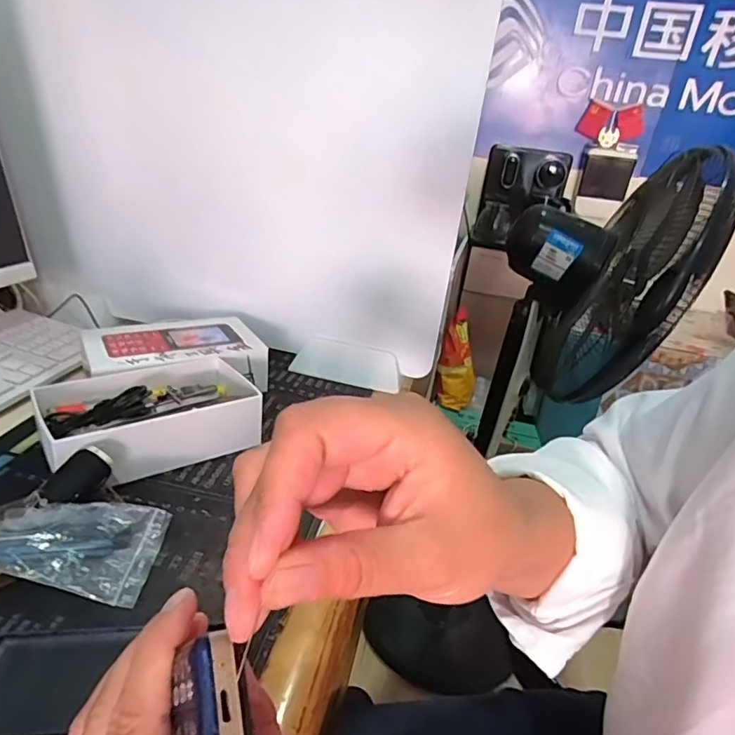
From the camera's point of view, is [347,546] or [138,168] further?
[138,168]

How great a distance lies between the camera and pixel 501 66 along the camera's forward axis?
1.96 metres

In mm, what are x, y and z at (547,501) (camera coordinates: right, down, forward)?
(86, 64, 254)

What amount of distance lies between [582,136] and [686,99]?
1.056 ft

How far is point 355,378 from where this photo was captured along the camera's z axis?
2.100 feet

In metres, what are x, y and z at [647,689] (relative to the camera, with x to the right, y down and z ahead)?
(0.129, 0.148, 0.243)

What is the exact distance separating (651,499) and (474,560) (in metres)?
0.17

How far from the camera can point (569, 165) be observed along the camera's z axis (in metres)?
1.95

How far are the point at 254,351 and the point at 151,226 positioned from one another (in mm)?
251

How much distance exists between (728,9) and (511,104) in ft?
2.22

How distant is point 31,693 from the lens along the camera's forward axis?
10.15 inches

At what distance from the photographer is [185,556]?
0.36 metres

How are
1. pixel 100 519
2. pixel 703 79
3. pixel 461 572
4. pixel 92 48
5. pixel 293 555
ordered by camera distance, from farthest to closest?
pixel 703 79
pixel 92 48
pixel 100 519
pixel 461 572
pixel 293 555

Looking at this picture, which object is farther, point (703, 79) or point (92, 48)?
point (703, 79)

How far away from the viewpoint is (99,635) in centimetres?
29.0

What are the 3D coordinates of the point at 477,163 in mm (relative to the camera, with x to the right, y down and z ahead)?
(413, -764, 2031)

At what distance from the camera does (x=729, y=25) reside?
167.1 centimetres

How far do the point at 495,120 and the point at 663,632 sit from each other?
7.262ft

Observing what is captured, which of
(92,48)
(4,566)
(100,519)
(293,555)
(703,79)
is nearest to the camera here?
(293,555)

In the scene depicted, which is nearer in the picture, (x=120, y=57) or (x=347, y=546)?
(x=347, y=546)

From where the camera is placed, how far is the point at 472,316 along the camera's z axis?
6.080 ft

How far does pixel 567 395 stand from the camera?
835 millimetres

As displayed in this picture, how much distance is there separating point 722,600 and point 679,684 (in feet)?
0.13
